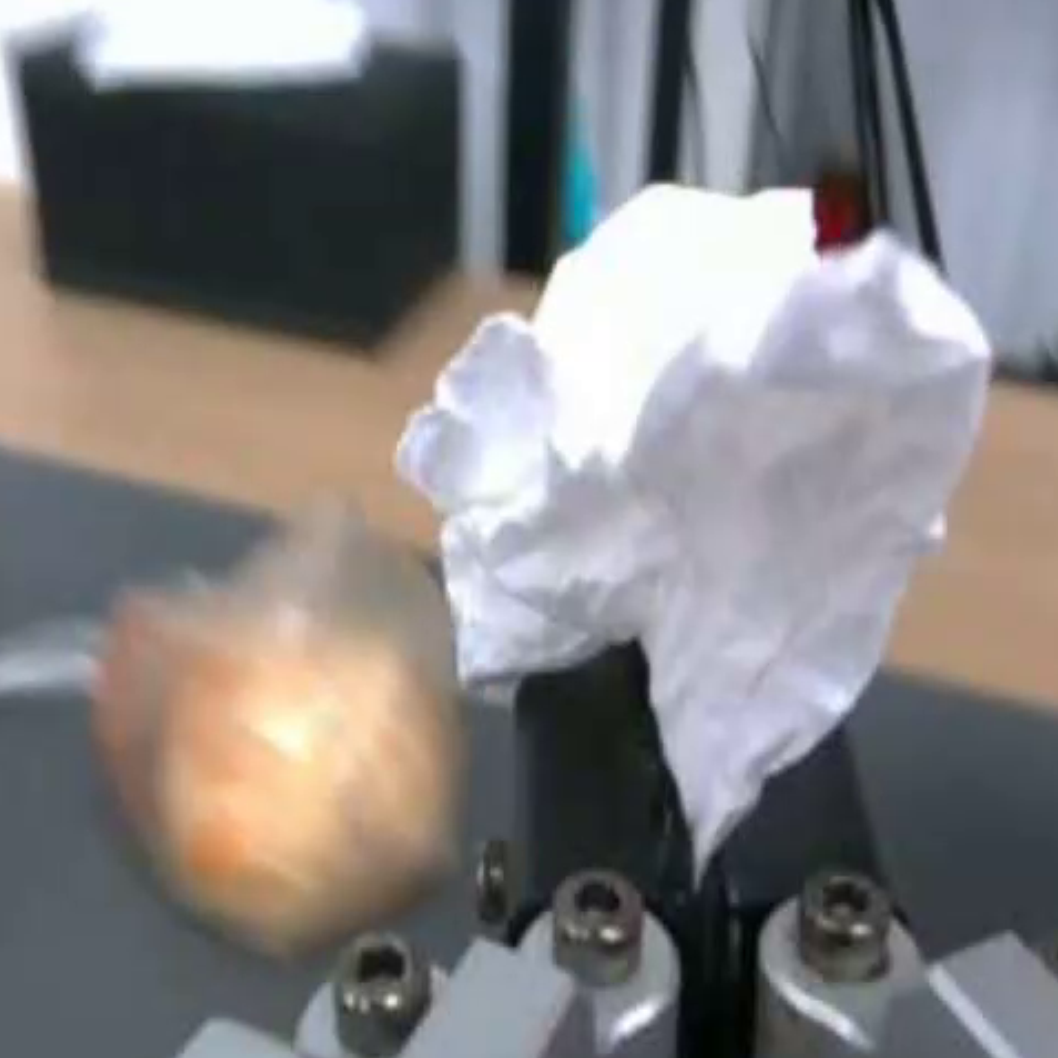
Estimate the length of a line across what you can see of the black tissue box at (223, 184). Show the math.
Actual size ≈ 21.9 cm
Edge pixels: (31, 174), (458, 198)
Size in pixels = √((458 - 31)² + (198 - 174)²) = 428 px
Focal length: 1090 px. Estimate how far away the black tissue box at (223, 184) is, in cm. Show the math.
Depth = focal length × actual size / size in pixels = 1090 × 21.9 / 428 = 55.8 cm
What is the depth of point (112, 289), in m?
0.56
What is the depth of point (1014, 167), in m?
2.54
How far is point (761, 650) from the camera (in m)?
0.11
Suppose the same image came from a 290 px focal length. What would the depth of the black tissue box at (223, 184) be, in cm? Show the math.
Depth = focal length × actual size / size in pixels = 290 × 21.9 / 428 = 14.8 cm
